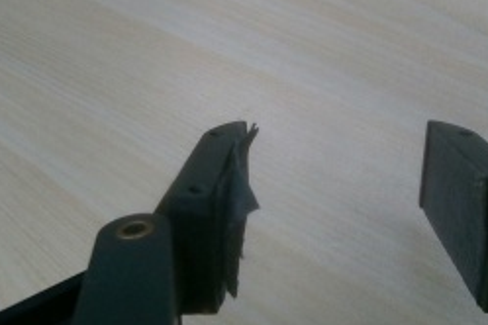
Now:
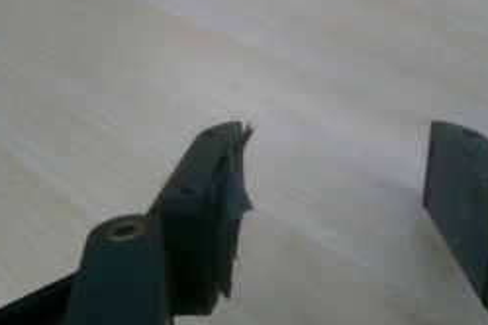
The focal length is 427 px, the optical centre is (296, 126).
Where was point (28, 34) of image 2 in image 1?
[56, 60]
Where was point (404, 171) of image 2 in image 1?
[403, 187]
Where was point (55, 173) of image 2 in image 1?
[84, 189]
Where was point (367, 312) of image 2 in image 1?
[371, 315]
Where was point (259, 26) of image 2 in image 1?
[270, 54]
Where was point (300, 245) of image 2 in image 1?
[310, 255]
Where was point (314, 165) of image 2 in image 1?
[322, 182]
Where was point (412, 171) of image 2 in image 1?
[411, 187]
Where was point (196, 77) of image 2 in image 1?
[213, 101]
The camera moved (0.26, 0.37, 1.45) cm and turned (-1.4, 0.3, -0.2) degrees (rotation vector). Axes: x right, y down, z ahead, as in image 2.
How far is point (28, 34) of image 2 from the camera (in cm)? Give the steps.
Same point in image 1: (56, 60)
Lens distortion: small
Corrected for the turn = (56, 60) rotated by (1.4, -0.3, 0.2) degrees = (52, 48)
Parallax in x = 52 - 28 = 24 px
Pixels from centre = 52 - 296 = -244 px
Depth = (focal length * move right - pixels from centre * move ahead) / parallax = (427 * 0.26 - (-244) * 1.45) / 24 = (111.02 - (-353.8)) / 24 = 464.82 / 24 = 19.4 cm
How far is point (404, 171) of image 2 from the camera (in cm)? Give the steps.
Same point in image 1: (403, 187)
Lens distortion: small
Corrected for the turn = (403, 187) rotated by (1.4, -0.3, 0.2) degrees = (400, 177)
Parallax in y = 177 - 171 = 6 px, too small to triangulate
Depth by eye ~ 12.7 cm
